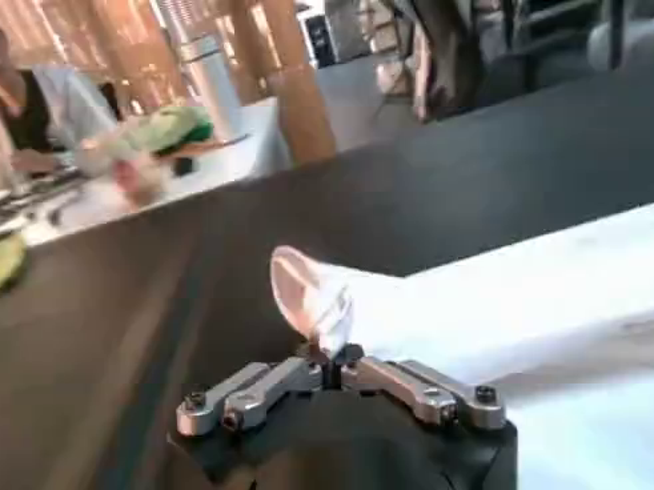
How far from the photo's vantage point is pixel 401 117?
340.7cm

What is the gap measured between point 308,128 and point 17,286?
1874 millimetres

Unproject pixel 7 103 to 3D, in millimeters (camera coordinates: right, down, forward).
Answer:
(-1085, -481, 1431)

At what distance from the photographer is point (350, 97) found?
4372mm

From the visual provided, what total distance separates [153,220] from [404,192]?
374 mm

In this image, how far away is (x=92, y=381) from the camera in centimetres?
34.9

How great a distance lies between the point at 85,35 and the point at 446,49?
1.716 m

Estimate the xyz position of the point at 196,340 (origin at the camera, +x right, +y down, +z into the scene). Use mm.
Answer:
(-106, 78, 353)

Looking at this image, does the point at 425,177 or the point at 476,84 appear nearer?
the point at 425,177

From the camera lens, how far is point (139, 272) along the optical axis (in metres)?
0.495

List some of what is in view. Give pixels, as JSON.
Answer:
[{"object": "white cloth", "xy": [316, 302]}]

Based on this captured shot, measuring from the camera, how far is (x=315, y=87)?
2.068 m

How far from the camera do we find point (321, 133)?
2.233m

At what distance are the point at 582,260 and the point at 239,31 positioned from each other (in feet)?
7.511

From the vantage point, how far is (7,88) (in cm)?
135.4

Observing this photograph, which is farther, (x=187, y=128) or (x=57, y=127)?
(x=57, y=127)

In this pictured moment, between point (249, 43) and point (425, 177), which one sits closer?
point (425, 177)

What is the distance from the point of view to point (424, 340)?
24.3cm
